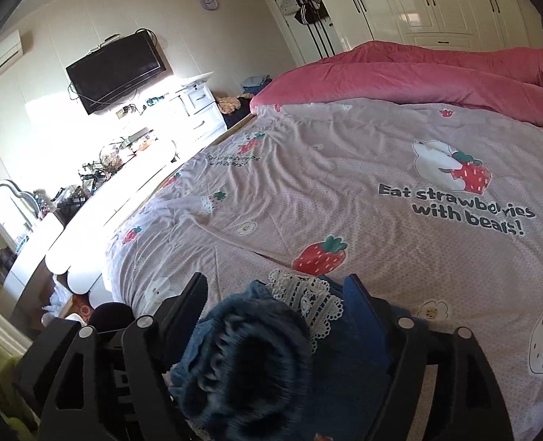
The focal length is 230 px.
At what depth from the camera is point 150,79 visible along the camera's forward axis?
1.394m

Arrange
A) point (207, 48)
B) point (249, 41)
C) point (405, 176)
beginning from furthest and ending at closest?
point (249, 41) → point (207, 48) → point (405, 176)

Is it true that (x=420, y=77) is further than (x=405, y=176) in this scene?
Yes

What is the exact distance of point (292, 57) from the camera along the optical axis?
2.793 meters

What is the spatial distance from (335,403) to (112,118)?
6.314 feet

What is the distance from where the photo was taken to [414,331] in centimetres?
6.5

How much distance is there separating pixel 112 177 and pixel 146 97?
0.777 m

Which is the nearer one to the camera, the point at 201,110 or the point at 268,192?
the point at 268,192

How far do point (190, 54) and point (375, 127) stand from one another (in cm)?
213.7

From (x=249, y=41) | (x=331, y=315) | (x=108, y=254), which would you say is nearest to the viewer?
(x=331, y=315)

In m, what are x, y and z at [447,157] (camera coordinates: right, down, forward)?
(0.294, -0.105, 0.279)

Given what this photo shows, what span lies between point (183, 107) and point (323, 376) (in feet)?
5.887

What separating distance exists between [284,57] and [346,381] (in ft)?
11.745

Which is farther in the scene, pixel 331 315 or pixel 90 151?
pixel 90 151

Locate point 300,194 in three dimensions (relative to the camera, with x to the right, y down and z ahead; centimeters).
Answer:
(4.9, -4.5, 38.1)

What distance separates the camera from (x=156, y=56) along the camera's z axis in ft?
4.403

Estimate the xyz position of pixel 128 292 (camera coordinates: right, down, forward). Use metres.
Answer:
(-0.312, 0.155, 0.398)

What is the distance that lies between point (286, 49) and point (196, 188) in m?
3.294

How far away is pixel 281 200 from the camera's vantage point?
1.305 ft

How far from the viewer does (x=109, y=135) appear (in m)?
1.274

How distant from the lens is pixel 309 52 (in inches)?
104.15

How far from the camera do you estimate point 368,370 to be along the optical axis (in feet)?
0.450

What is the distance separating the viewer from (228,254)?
347 millimetres
